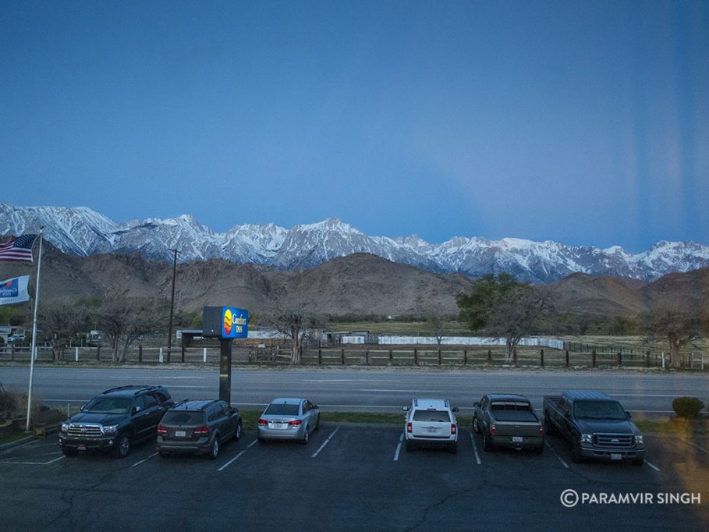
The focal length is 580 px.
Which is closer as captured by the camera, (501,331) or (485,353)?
(501,331)

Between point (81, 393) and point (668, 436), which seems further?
point (81, 393)

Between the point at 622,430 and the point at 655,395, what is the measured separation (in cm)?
1618

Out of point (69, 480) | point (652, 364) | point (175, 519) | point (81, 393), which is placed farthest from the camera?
point (652, 364)

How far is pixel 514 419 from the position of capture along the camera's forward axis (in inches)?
653

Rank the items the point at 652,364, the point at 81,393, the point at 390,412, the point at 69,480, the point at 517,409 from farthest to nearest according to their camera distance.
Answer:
the point at 652,364 > the point at 81,393 > the point at 390,412 > the point at 517,409 > the point at 69,480

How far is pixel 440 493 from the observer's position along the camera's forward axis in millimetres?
13276

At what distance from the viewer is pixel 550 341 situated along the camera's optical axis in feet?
220

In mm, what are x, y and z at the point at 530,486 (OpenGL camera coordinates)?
(4153, -5203, -13869)

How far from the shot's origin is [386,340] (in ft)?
224

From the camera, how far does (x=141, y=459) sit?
1613 centimetres

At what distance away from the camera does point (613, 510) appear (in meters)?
12.2

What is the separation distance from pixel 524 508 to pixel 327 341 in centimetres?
5355

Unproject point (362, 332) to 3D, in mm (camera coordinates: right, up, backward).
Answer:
(1008, -8814, -76972)

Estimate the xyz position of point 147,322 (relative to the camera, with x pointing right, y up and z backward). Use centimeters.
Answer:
(-1677, -459, -4688)

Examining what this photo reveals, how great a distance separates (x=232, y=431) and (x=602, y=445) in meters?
10.5

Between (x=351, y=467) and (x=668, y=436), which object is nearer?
(x=351, y=467)

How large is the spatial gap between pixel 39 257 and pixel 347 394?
15.4m

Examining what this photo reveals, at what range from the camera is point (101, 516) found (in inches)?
458

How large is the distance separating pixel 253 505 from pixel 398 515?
308 centimetres

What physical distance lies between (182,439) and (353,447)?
5198mm

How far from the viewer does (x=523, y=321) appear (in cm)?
4676

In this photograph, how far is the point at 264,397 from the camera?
92.3 ft
